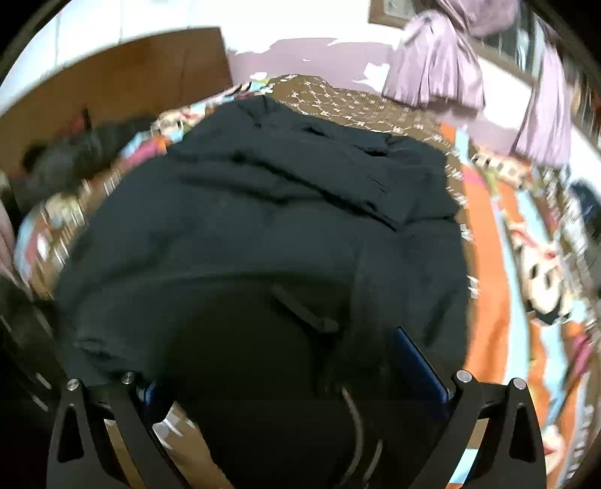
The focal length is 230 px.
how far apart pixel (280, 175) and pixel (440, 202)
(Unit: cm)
21 centimeters
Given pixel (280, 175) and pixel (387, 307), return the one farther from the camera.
Pixel (280, 175)
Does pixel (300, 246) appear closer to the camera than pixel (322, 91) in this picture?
Yes
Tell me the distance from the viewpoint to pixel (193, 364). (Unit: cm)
13 centimeters
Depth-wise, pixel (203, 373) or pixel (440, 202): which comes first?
Pixel (203, 373)
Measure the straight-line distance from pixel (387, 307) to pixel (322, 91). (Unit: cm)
92 centimeters
